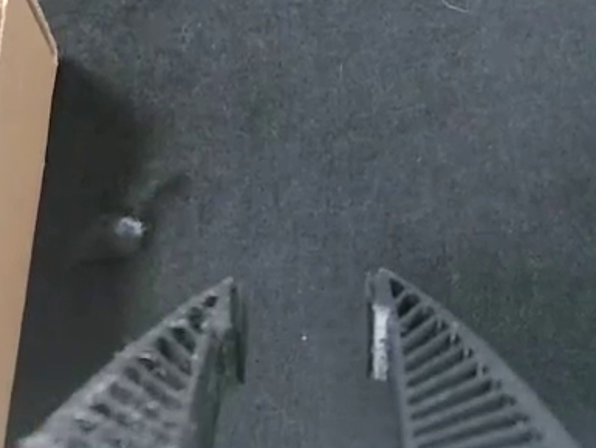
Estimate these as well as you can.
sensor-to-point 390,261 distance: 8 inches
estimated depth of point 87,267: 8 inches
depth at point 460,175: 8 inches
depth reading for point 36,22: 7 inches
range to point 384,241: 8 inches
